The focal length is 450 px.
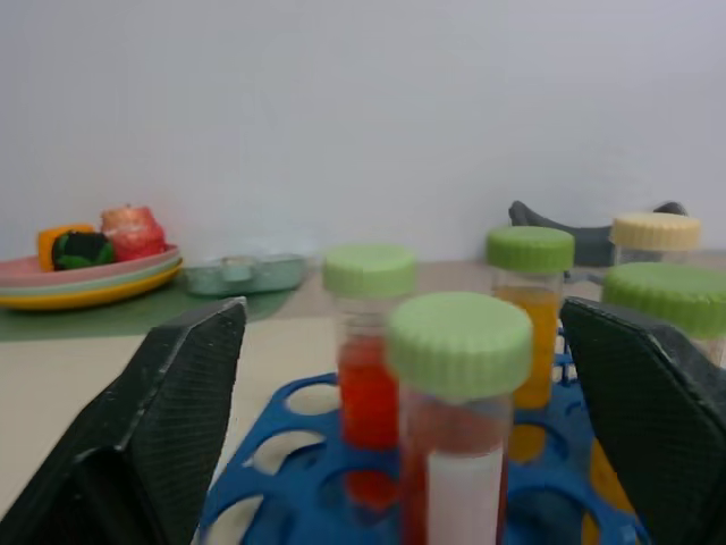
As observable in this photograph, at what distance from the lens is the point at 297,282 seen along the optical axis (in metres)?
0.590

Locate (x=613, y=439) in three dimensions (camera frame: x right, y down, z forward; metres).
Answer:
(0.044, 0.030, 0.081)

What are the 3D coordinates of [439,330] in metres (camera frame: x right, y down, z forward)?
(0.016, 0.013, 0.103)

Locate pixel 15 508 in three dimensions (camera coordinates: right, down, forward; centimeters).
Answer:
(-4.2, 2.8, 5.3)

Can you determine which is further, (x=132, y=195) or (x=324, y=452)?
(x=132, y=195)

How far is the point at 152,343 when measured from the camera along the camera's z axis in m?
0.070

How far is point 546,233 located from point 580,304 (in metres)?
0.122

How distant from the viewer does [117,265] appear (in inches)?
20.20

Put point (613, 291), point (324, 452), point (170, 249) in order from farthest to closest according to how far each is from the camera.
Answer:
1. point (170, 249)
2. point (324, 452)
3. point (613, 291)

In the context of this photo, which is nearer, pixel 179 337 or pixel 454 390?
pixel 179 337

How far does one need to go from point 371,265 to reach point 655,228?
129mm

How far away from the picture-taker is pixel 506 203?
0.668 meters

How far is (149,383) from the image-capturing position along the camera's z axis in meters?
0.062

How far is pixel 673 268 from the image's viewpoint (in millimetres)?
143

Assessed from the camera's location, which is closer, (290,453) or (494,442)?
(494,442)

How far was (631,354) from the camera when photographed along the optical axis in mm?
74

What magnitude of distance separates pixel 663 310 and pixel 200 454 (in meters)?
0.120

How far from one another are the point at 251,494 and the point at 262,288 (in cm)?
41.5

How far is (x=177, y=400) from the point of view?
0.066 metres

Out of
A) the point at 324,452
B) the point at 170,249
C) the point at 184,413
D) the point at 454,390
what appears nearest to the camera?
the point at 184,413

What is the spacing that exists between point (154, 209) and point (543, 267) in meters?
0.602

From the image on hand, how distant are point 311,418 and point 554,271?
0.412 ft

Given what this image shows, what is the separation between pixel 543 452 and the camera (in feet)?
0.573
